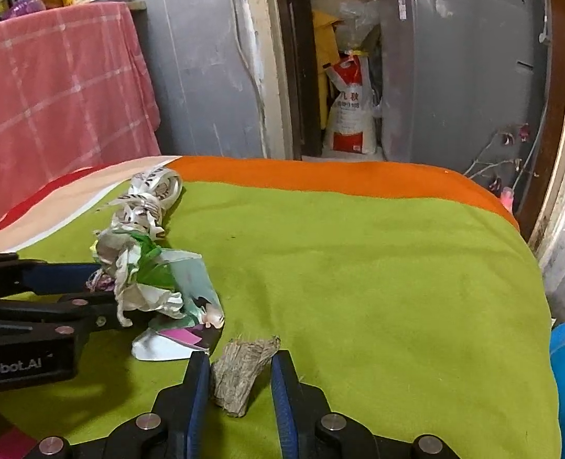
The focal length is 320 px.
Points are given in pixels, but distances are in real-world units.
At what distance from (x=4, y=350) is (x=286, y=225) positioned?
165 mm

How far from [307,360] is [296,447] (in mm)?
56

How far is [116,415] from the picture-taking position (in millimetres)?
102

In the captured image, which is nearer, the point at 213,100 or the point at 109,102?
the point at 109,102

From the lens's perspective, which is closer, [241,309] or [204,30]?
[241,309]

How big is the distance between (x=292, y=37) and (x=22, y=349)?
1445 mm

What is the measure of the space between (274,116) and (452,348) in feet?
2.01

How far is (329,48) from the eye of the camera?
4.390ft

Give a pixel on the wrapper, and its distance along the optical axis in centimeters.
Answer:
[144, 273], 13.7 centimeters

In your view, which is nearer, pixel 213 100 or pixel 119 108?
pixel 119 108

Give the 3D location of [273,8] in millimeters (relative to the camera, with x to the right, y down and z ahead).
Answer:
(2, -445, 534)

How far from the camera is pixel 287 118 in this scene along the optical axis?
26.72 inches

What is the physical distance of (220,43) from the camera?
1.847 feet

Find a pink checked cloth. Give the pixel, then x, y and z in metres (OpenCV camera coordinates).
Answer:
(29, 85), at (-0.315, -0.209, 0.294)

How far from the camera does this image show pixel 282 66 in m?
0.61

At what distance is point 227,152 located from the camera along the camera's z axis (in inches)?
27.82

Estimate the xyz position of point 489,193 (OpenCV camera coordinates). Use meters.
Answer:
(0.187, -0.039, 0.246)

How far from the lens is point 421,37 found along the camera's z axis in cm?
76.0

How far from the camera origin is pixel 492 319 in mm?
120
